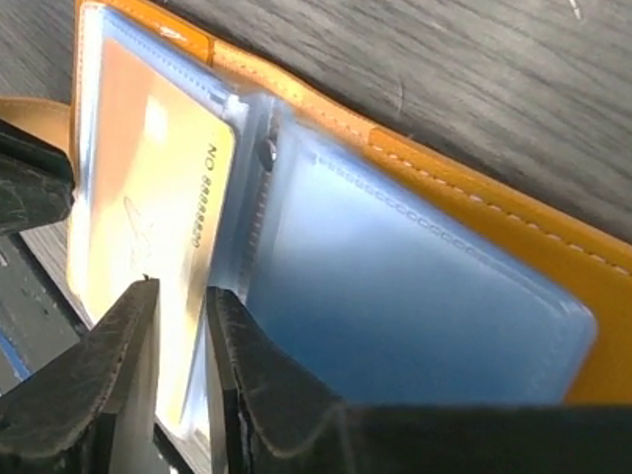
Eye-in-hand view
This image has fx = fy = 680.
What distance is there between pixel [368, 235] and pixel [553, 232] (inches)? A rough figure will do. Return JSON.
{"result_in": 1}

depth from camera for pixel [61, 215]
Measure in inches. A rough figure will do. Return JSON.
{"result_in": 7}

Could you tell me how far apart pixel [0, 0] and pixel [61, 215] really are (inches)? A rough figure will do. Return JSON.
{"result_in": 4}

